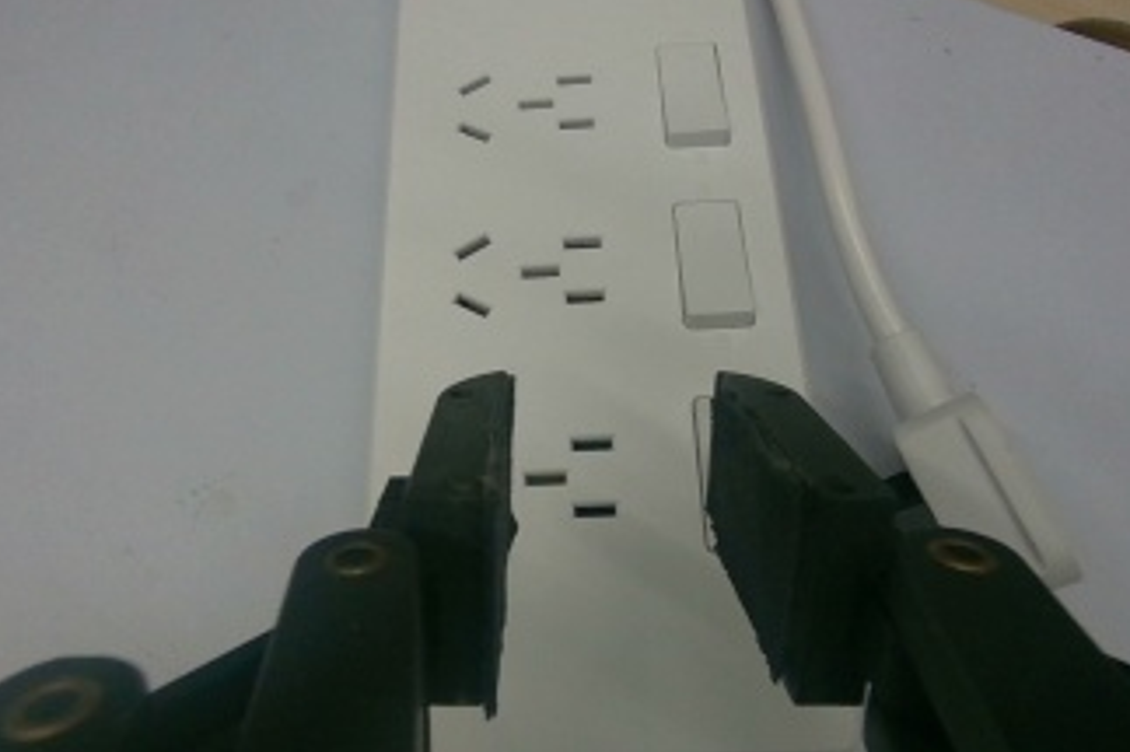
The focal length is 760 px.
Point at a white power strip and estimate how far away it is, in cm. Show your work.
Position in the image: (589, 278)
Edges: (379, 397), (795, 336)
Span in the image = sqrt((795 - 379)^2 + (397 - 336)^2) = 420 px
Actual span: about 8.3 cm
Distance = focal length * actual span / span in the image = 760 * 8.3 / 420 = 15.0 cm
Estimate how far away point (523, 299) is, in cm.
15.8
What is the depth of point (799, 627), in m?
0.077
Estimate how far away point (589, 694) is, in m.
0.129
